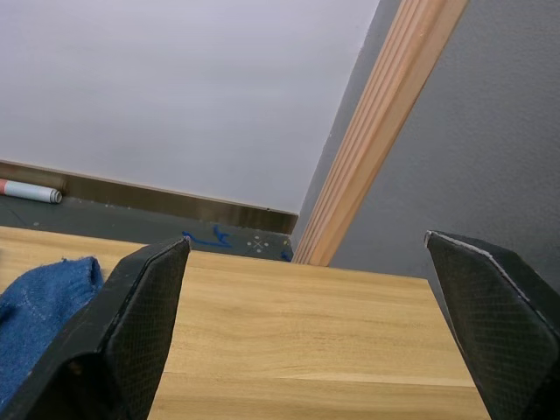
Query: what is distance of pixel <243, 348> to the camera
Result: 23.6 cm
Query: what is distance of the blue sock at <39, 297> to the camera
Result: 22.3 cm
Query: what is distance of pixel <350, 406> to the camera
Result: 21.7 cm
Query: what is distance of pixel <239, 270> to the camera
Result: 28.8 cm
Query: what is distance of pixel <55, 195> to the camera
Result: 117.1 cm
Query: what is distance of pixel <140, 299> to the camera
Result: 6.9 cm
